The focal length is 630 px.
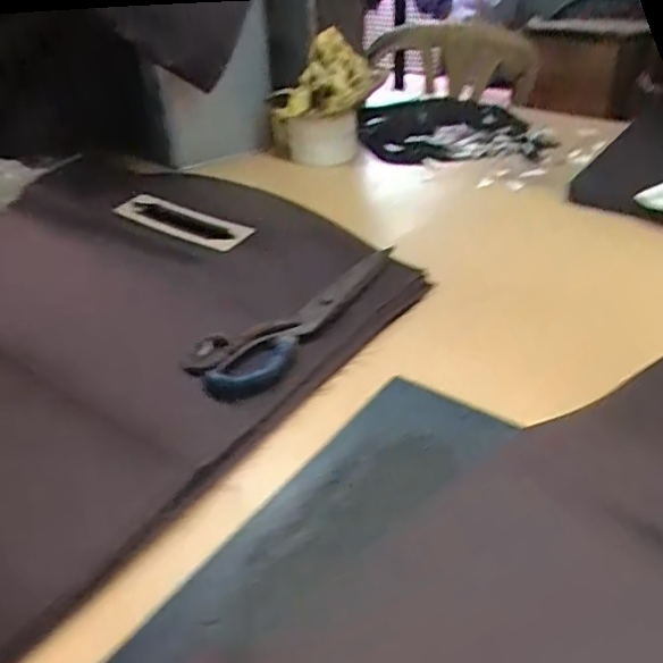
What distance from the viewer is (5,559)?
1.416ft

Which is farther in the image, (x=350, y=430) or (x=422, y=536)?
(x=350, y=430)

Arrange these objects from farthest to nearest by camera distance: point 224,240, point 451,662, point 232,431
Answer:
point 224,240 > point 232,431 > point 451,662

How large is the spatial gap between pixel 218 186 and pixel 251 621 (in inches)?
17.65

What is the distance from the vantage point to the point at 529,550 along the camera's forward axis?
0.307m

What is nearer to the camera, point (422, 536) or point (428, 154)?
point (422, 536)

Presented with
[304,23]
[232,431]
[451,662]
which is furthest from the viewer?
[304,23]

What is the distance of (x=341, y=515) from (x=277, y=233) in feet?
1.049

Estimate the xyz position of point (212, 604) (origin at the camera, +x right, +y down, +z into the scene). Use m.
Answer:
(-0.055, 0.127, 0.294)

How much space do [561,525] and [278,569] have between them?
0.142 m

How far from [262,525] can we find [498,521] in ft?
0.398

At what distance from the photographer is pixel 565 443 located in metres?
0.364

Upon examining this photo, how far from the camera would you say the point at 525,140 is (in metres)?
0.850

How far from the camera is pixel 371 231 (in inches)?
29.81

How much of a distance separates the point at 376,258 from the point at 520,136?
401mm

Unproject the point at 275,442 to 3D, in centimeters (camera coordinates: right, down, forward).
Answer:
(-3.7, 7.3, 41.7)

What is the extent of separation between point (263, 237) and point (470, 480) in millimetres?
336

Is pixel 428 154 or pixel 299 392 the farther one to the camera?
pixel 428 154

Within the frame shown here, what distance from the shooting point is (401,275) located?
1.880 ft

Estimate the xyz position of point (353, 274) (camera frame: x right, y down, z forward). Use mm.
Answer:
(20, -51, 563)

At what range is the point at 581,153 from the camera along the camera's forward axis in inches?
31.69

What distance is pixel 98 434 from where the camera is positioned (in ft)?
1.320

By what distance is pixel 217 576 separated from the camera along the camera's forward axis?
30.6 cm
